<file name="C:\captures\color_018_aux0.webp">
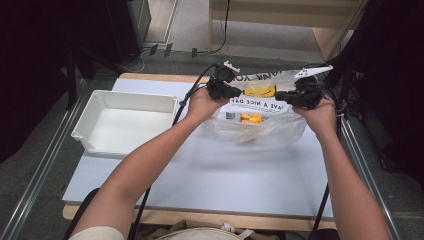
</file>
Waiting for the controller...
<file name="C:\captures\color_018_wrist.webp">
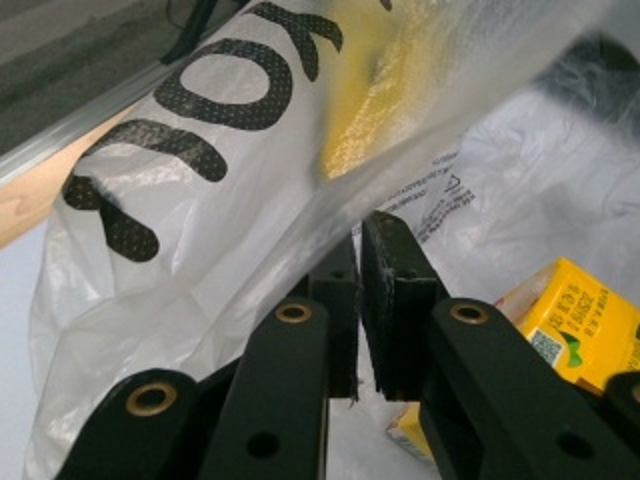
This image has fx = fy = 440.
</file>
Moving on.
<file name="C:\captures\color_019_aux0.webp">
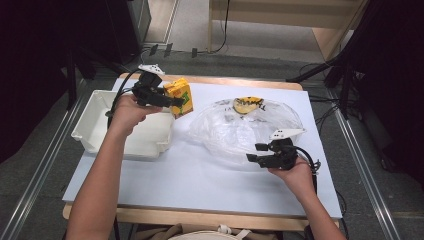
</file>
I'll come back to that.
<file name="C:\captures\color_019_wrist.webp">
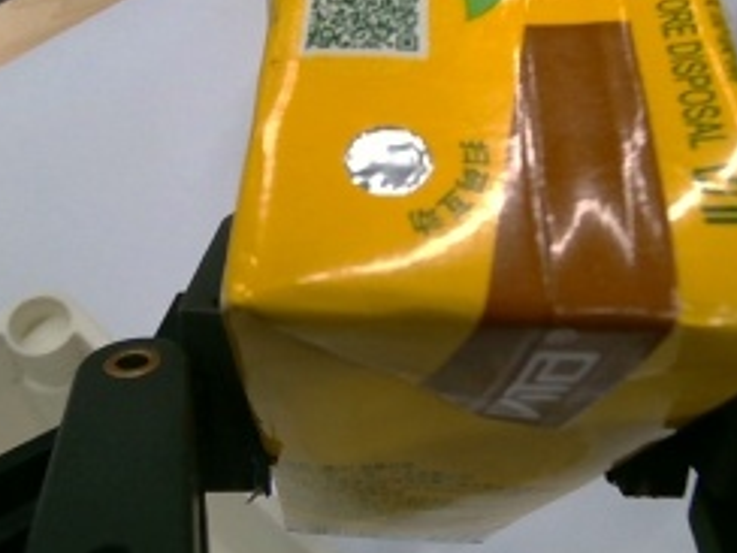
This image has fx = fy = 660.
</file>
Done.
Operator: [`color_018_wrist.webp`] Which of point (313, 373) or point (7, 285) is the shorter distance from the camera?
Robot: point (313, 373)
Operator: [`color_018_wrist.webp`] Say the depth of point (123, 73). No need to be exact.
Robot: 49 in
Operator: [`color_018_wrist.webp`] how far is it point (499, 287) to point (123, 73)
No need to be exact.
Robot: 51 in
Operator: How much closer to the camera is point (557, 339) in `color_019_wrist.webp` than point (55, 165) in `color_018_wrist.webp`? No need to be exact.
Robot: 10 in
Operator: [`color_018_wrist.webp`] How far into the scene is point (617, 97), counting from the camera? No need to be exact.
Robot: 13 in
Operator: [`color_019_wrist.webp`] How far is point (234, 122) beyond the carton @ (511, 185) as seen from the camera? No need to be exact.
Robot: 10 in
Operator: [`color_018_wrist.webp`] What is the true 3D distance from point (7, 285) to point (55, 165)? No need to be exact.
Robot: 4 in
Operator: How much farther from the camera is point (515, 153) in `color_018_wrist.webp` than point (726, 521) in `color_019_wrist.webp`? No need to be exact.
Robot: 10 in
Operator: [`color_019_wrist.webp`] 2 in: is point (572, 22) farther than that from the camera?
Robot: yes
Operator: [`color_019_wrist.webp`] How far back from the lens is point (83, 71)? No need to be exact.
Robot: 12 in
